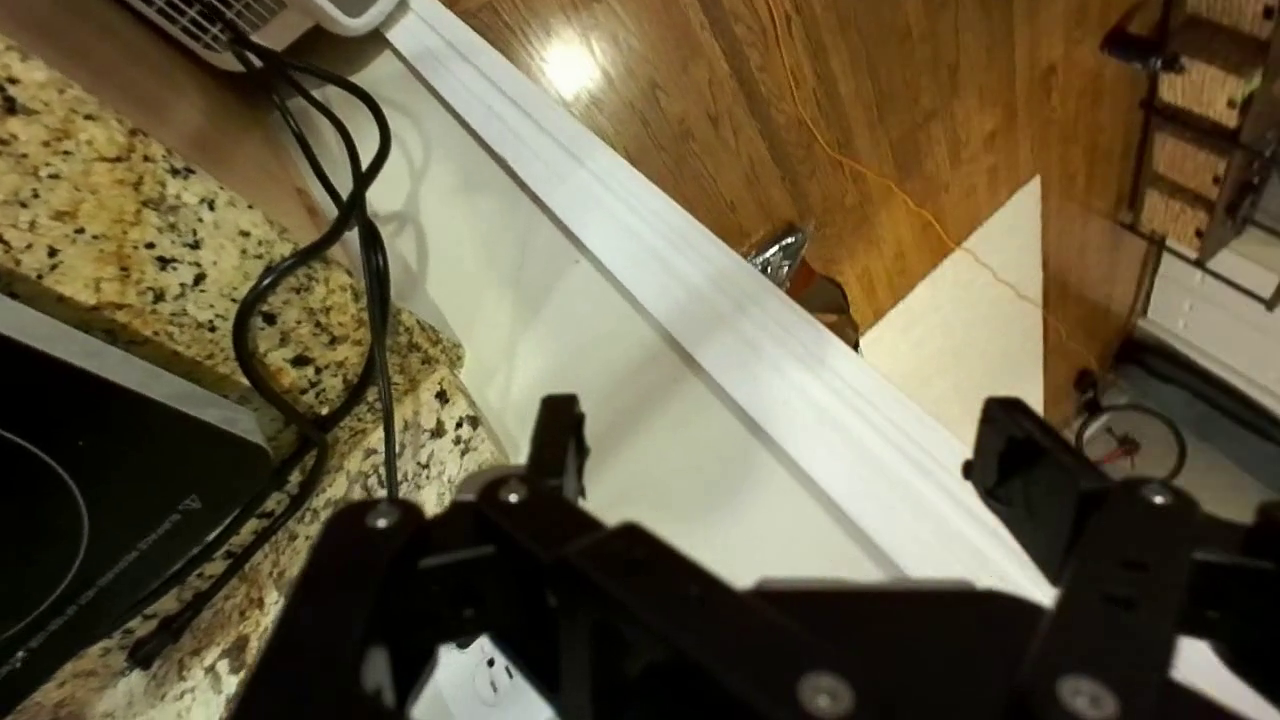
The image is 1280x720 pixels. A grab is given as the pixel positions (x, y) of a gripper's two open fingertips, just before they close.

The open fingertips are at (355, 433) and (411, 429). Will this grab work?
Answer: Yes

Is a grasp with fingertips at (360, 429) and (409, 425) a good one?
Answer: Yes

